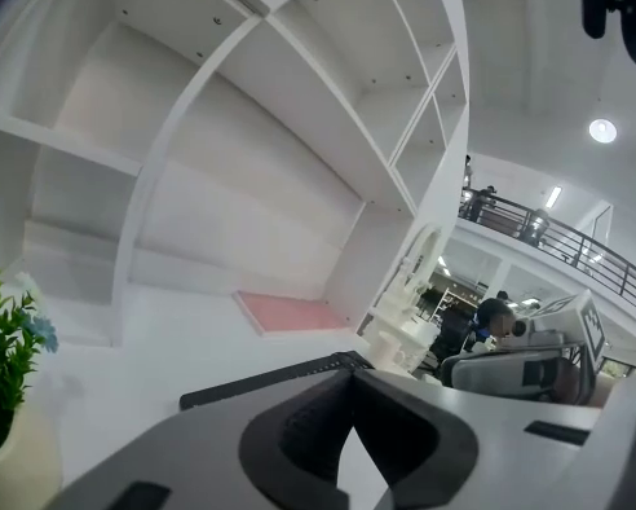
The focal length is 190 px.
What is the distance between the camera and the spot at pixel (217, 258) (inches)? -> 20.5 in
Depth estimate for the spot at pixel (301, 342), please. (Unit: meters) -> 0.496 m
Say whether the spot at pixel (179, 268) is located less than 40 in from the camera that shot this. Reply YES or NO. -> YES
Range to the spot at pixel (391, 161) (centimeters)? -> 45.9 cm
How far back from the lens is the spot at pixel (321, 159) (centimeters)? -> 62.2 cm
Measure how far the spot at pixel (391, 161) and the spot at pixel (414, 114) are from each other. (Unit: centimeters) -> 16.1 cm
